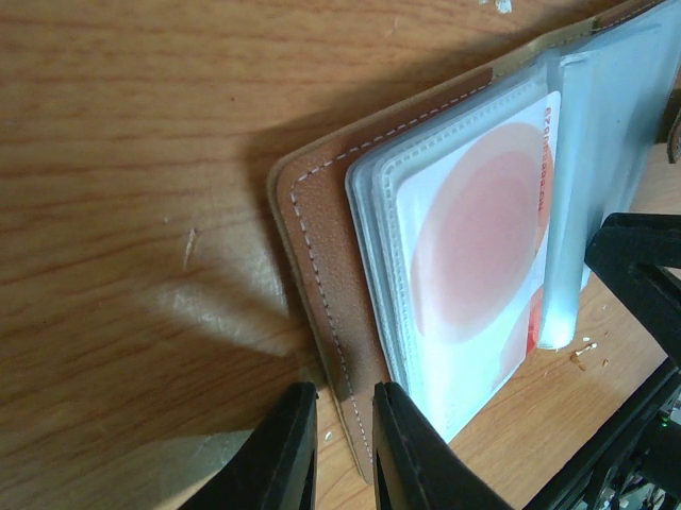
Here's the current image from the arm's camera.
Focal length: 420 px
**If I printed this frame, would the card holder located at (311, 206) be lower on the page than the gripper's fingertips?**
no

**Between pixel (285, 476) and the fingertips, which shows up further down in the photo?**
pixel (285, 476)

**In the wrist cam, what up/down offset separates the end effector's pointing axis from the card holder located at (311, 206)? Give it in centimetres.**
up by 4.9

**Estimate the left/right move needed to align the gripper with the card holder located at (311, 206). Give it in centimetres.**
left by 0.6

